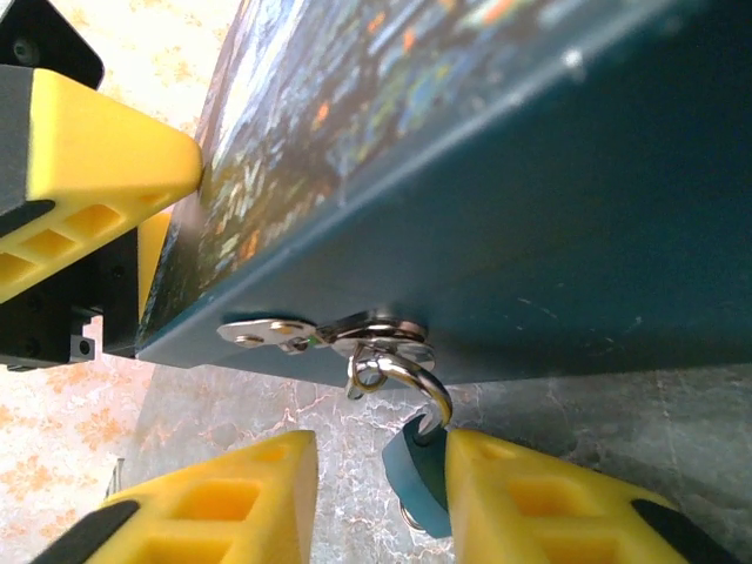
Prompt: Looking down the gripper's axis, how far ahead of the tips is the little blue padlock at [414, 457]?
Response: 7 mm

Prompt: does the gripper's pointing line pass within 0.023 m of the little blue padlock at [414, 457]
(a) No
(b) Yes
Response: (b) Yes

